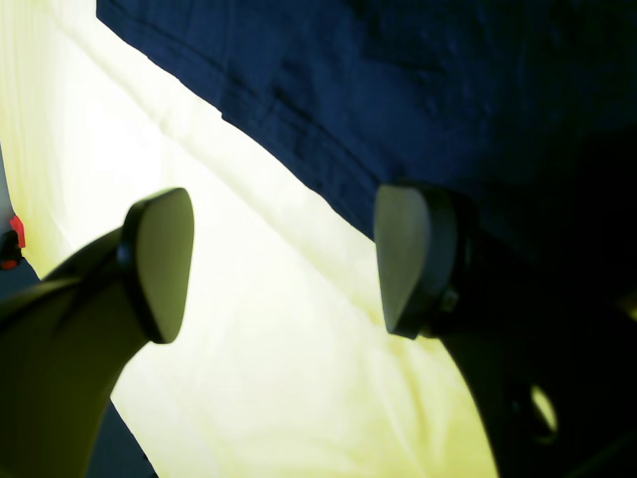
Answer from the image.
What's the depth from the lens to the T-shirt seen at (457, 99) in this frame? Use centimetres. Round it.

14 cm

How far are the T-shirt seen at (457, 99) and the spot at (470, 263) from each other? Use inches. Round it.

4 in

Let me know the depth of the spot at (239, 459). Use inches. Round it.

14 in

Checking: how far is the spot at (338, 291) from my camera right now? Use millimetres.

210 mm

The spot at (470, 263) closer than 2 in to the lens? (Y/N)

N

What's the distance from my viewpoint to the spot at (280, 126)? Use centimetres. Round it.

20 cm

